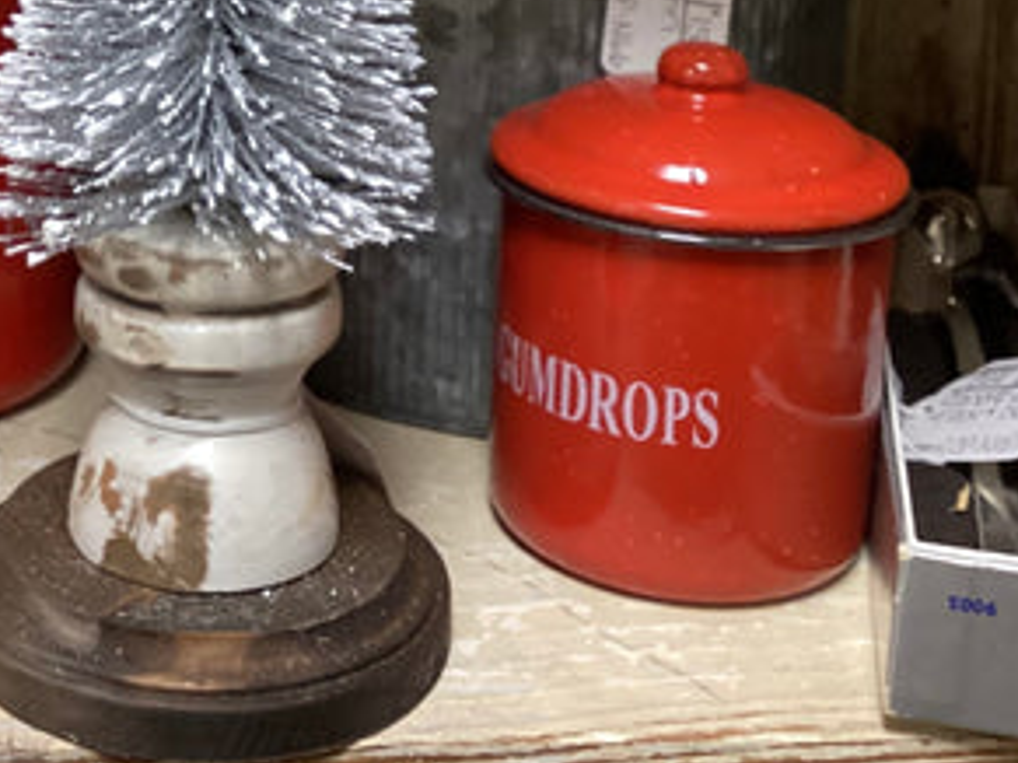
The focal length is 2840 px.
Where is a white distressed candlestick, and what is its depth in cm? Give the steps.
Position in the image: (204, 411)
Edges: (187, 218), (211, 589)
Span in the image = sqrt((211 - 187)^2 + (589 - 218)^2) = 372 px
Actual span ≈ 11.0 cm
Distance from the camera = focal length * actual span / span in the image = 2840 * 11.0 / 372 = 84.0 cm
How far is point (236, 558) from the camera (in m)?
0.84
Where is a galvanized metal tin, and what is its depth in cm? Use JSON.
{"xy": [543, 22], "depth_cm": 95.6}
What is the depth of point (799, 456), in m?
0.87
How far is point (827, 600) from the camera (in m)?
0.89
